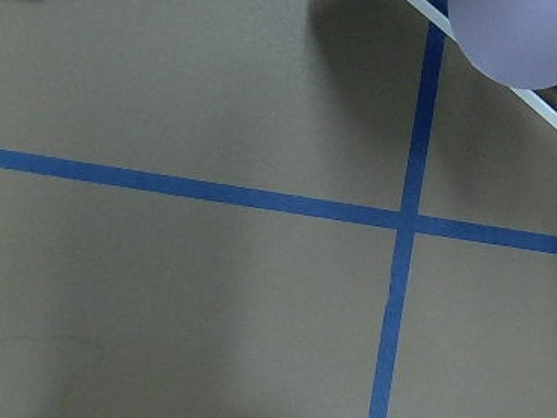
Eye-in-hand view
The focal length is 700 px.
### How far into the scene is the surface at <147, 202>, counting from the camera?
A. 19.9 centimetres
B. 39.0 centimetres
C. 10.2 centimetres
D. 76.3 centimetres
B. 39.0 centimetres

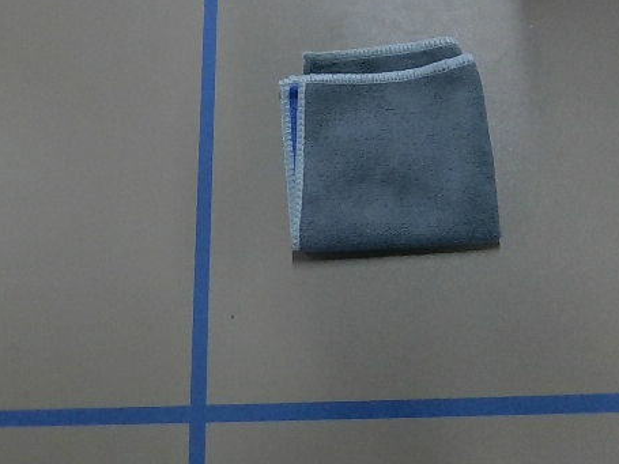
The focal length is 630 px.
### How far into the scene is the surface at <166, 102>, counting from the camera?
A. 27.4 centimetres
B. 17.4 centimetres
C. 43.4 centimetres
C. 43.4 centimetres

